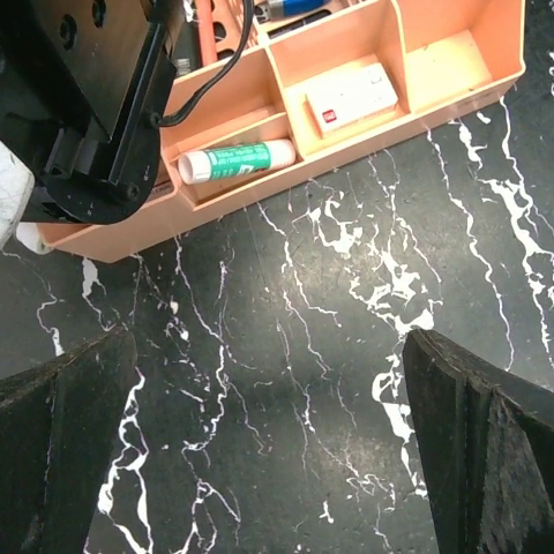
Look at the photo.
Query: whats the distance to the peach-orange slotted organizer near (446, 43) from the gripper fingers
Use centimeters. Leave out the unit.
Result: 32.8
